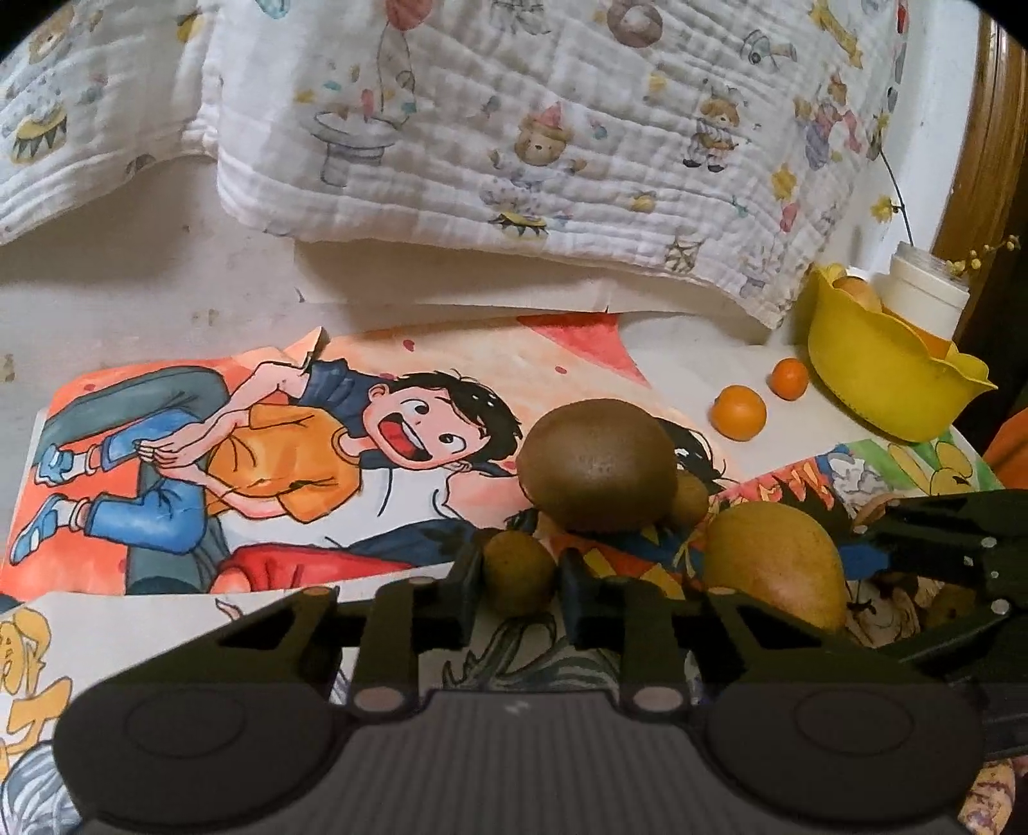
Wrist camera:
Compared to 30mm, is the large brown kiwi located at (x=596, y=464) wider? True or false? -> True
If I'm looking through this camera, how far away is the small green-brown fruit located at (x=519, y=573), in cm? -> Approx. 13.9cm
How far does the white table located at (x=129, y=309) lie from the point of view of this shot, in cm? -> Approx. 18.7cm
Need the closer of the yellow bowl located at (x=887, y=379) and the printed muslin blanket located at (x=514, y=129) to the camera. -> The printed muslin blanket
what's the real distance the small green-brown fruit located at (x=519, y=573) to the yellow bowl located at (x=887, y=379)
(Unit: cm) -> Approx. 35.6cm
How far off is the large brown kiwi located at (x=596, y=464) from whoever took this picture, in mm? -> Approx. 184mm
